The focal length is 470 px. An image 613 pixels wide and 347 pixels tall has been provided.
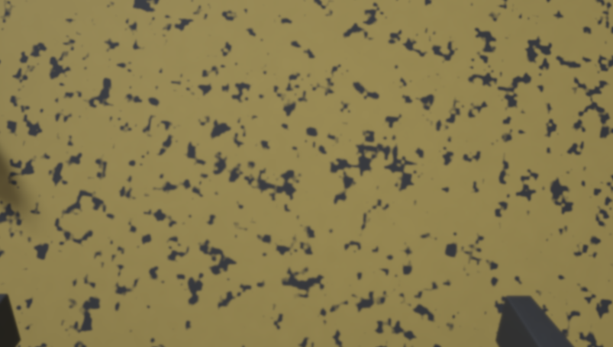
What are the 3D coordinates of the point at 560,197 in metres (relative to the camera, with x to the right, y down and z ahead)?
(0.072, 0.007, 0.133)

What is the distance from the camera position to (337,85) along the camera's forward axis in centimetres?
13.5

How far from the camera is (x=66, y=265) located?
128mm

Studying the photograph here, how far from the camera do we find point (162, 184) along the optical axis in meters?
0.13

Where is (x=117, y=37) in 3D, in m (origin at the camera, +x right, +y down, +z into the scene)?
(-0.054, -0.039, 0.135)

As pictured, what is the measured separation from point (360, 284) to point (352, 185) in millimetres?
27

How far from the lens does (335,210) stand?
13.1 centimetres

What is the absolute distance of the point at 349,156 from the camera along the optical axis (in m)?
0.13

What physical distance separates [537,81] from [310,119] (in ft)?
0.22

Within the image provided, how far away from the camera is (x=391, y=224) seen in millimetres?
131

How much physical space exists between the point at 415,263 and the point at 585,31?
0.09m

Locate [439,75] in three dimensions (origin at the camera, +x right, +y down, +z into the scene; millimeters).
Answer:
(39, -28, 136)

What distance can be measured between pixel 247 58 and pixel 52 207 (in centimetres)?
6.9

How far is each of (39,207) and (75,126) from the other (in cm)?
2.4

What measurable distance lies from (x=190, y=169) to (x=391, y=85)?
0.06 meters

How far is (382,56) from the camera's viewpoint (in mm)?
136

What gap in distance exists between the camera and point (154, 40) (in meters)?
0.14

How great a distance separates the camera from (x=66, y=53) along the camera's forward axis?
0.438 ft
